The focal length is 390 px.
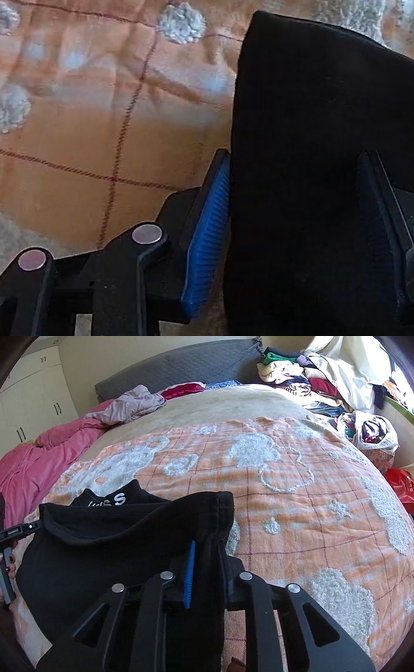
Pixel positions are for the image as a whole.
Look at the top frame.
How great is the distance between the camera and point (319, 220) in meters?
0.12

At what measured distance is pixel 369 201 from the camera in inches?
3.85

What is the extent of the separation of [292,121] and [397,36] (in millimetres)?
114

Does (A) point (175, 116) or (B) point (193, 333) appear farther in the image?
(A) point (175, 116)

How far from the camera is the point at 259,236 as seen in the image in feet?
0.40

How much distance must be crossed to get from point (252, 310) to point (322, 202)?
4.1 centimetres

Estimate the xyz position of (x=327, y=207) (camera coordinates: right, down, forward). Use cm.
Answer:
(3.7, 1.3, 12.0)

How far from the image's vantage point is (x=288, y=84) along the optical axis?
12.2 cm

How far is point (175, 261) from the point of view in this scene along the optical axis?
8.1 centimetres

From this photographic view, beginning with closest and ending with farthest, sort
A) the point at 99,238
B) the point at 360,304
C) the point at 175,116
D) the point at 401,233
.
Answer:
the point at 401,233
the point at 360,304
the point at 99,238
the point at 175,116

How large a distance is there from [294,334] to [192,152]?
0.244 ft

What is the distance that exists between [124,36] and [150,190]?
69mm

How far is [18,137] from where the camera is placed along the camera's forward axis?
0.14 metres

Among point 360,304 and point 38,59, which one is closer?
point 360,304

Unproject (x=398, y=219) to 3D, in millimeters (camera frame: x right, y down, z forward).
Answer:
(42, 13, 81)

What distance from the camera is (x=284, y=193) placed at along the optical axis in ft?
0.40

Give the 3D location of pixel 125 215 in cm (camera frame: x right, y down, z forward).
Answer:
(-2.8, 1.7, 13.5)

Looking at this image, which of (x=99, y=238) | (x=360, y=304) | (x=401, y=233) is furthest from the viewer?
(x=99, y=238)

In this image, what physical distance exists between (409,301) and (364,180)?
4.8 cm

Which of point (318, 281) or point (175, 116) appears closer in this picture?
point (318, 281)

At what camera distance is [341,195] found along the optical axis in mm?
119

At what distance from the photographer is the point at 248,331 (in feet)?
0.37

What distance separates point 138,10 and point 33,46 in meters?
0.05
